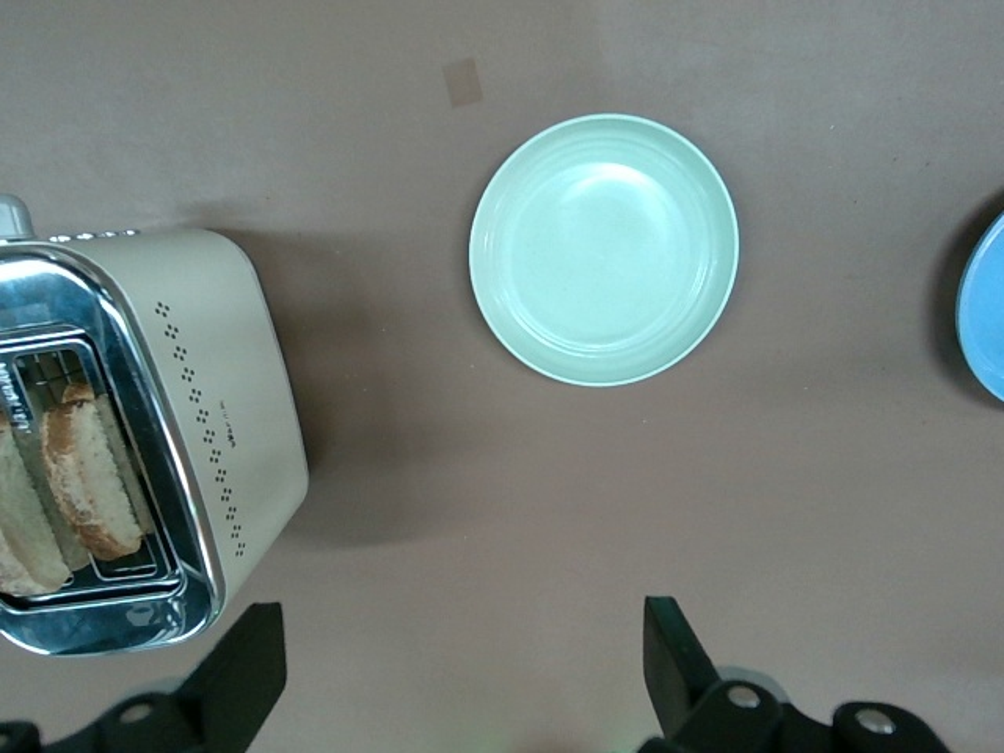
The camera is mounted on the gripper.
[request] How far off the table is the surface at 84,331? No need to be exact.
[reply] 18 centimeters
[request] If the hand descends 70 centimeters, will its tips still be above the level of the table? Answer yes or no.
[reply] No
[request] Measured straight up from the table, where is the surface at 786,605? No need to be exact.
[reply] 0 centimeters
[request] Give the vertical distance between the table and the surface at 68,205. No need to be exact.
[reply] 0 centimeters
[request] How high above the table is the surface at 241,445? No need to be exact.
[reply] 12 centimeters
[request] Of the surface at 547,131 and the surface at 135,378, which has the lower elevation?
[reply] The surface at 547,131
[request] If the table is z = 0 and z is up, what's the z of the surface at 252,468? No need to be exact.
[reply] 11 centimeters
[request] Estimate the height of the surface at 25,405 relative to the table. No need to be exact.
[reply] 18 centimeters
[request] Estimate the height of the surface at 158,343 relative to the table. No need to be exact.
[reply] 16 centimeters
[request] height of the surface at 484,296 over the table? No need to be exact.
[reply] 2 centimeters
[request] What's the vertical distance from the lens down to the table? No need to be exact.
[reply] 48 centimeters
